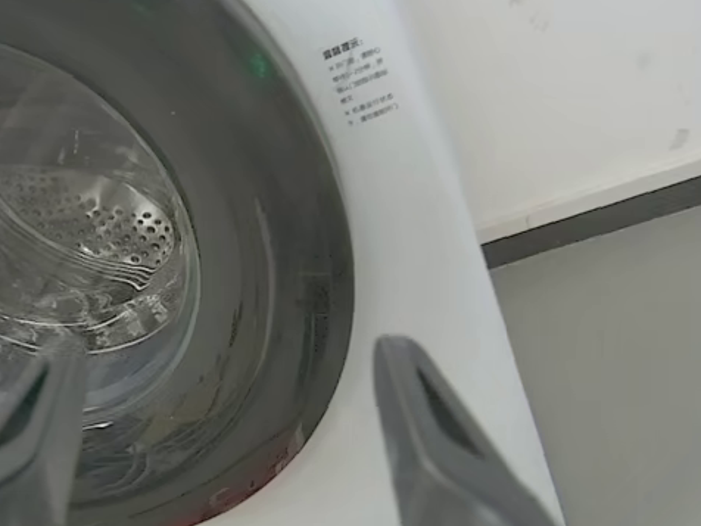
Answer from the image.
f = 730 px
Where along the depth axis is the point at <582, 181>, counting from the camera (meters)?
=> 1.094 meters.
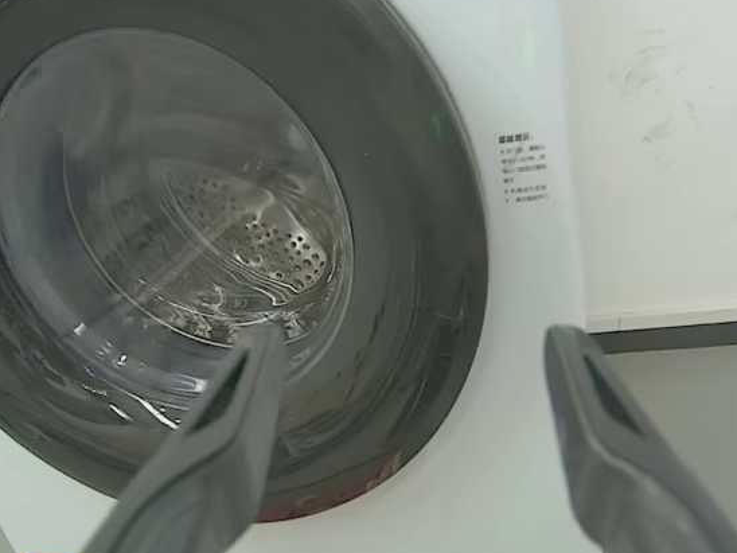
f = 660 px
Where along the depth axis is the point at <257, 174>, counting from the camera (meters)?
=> 0.525 meters.
